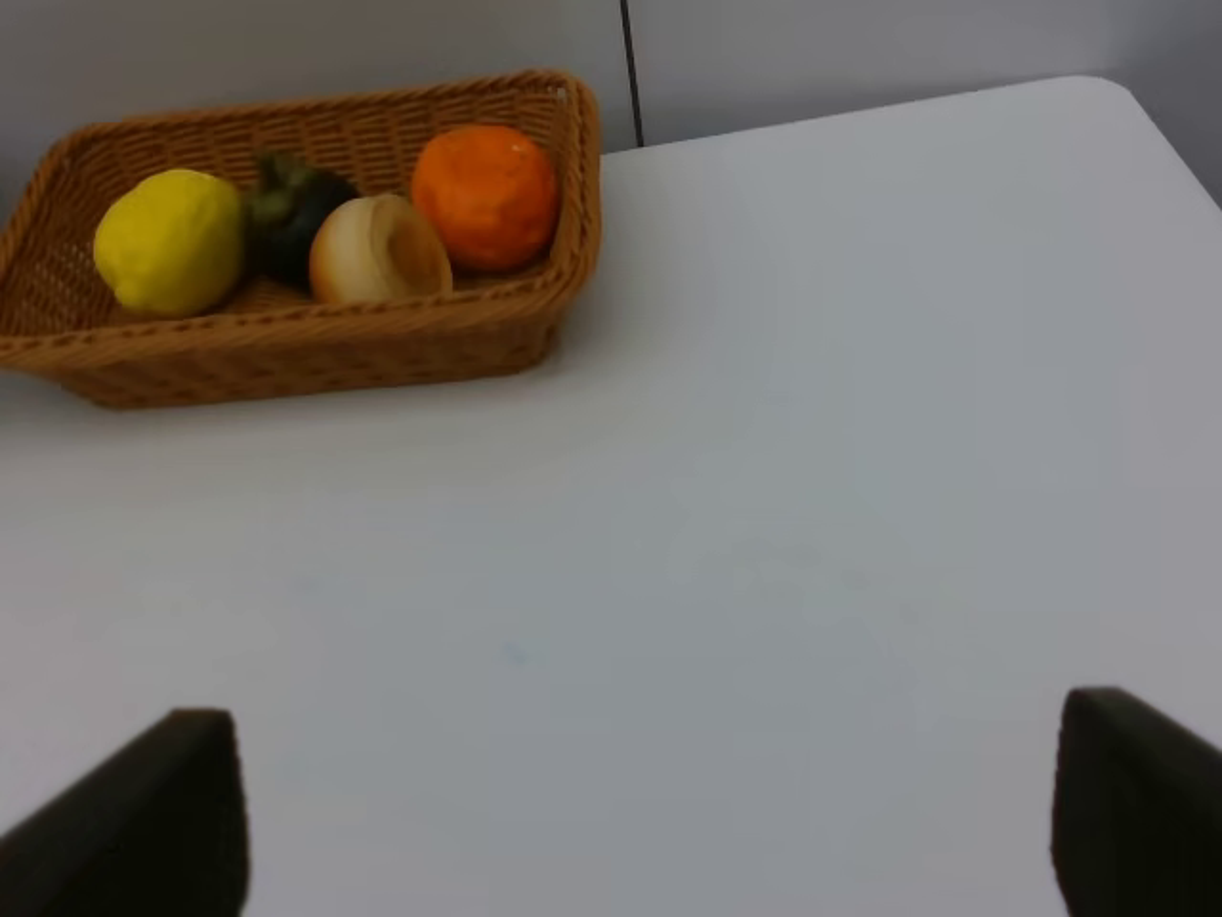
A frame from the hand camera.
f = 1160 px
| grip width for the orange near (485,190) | 67 millimetres |
